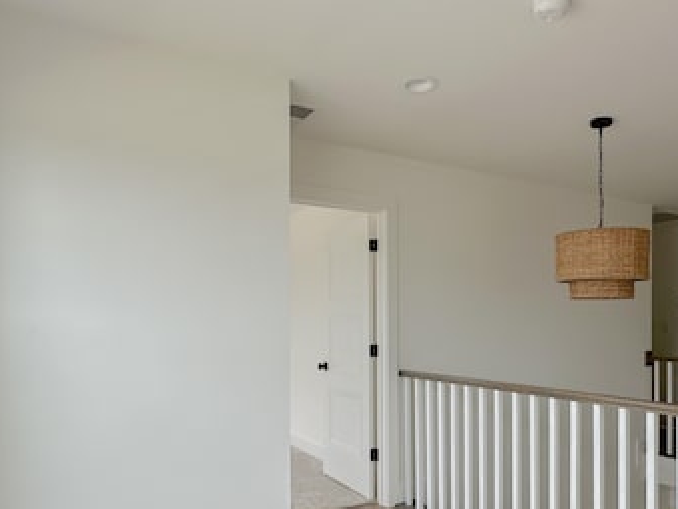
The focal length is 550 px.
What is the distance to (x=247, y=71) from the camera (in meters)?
2.49

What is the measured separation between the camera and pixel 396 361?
352 cm

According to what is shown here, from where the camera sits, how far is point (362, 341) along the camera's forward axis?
12.0ft

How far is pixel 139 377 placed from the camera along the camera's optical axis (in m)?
2.14

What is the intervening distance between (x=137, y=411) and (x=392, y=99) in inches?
72.7

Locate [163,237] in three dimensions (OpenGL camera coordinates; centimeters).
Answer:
(-68, 5, -224)

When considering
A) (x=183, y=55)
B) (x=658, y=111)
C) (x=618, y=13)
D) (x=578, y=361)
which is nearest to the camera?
(x=618, y=13)

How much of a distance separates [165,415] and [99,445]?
0.82 feet

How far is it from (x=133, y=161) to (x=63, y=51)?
442 millimetres

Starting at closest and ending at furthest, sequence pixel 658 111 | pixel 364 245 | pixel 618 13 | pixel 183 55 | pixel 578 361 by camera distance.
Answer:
pixel 618 13 → pixel 183 55 → pixel 658 111 → pixel 364 245 → pixel 578 361

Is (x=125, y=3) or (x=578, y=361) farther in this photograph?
(x=578, y=361)

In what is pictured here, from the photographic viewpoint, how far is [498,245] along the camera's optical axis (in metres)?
4.05

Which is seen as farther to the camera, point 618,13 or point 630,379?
point 630,379

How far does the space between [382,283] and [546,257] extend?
1552 mm

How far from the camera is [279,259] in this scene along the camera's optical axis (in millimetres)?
2443

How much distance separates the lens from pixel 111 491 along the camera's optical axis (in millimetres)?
2045

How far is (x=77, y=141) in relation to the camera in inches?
85.0

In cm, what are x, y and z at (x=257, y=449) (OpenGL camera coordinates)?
(-34, -85, -231)

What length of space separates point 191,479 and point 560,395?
1.61 m

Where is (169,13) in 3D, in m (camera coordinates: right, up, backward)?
(-0.59, 0.84, -2.12)

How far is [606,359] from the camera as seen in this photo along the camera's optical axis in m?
4.53

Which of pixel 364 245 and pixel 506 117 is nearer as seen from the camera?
pixel 506 117

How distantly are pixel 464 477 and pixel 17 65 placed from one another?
2.74 m
